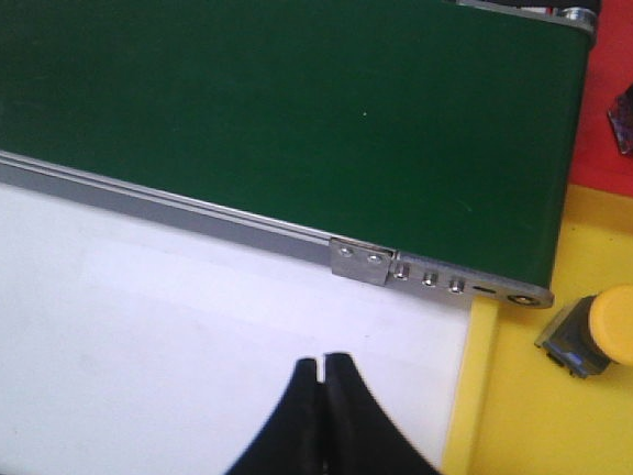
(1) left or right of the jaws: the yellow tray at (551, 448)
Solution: right
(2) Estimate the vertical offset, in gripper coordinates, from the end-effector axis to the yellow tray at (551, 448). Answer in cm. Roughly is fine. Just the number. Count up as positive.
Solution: -14
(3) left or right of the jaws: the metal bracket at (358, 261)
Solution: right
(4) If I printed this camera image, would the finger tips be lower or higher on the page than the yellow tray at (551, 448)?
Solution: higher
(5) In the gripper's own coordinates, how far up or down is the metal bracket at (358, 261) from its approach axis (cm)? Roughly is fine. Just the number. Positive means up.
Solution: -4
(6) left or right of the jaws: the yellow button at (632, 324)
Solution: right
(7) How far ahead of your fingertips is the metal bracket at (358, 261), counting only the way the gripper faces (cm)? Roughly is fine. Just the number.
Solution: 18
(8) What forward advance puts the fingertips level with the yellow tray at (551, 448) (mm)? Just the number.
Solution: 151
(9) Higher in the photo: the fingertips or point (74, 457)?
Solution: the fingertips
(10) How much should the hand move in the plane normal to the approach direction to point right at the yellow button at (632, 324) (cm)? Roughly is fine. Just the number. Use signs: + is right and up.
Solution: 14, -5
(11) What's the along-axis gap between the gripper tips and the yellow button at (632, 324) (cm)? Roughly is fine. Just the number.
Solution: 13
